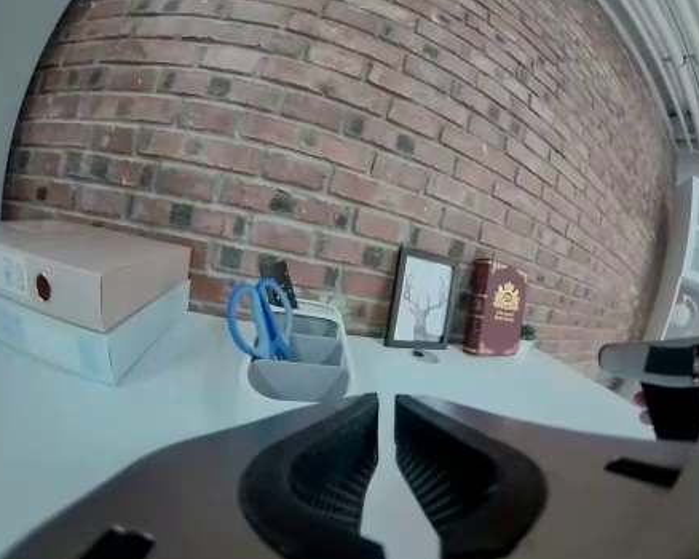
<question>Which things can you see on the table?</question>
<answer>I can see two stacked boxes, blue-handled scissors in a divided organizer, a framed picture, a dark red book and a small plant.</answer>
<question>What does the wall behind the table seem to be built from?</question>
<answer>Bricks and mortar</answer>
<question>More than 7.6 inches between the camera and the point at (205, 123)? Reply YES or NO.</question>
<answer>YES</answer>
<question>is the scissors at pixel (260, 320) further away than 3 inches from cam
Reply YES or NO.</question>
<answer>YES</answer>
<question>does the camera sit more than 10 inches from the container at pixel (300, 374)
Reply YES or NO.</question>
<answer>NO</answer>
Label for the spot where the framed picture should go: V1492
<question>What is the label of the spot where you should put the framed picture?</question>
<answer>V1492</answer>
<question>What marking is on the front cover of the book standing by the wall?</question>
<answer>A gold crest-like emblem</answer>
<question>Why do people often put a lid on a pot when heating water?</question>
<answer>A lid keeps heat and steam in, so the water boils faster.</answer>
